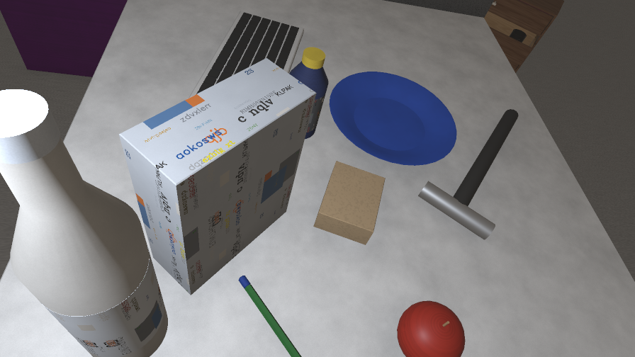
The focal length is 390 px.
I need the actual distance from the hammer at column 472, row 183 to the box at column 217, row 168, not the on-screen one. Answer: 42.3 centimeters
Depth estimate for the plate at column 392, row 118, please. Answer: 68.1 centimeters
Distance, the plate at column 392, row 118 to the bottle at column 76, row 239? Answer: 54.8 centimeters
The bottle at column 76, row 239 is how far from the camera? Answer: 22.2 centimeters
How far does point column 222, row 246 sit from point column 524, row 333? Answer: 38.3 centimeters
